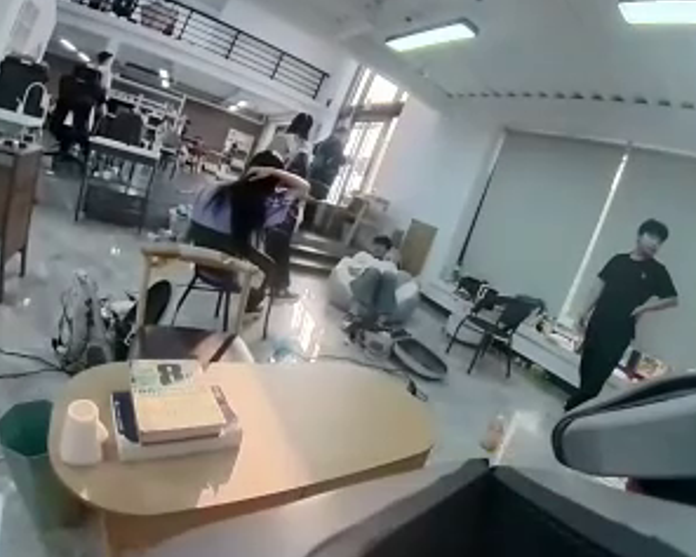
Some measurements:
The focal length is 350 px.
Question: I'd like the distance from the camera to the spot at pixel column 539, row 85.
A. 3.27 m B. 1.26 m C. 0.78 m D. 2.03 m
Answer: A

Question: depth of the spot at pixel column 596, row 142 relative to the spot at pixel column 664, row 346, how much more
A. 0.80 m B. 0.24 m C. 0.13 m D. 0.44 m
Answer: A

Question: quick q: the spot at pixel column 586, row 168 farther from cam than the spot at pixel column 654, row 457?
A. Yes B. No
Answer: A

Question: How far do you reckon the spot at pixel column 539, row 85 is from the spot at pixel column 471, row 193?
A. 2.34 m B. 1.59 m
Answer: B

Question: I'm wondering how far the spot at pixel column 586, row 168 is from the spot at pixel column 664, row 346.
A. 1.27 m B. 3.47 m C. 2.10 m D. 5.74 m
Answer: C

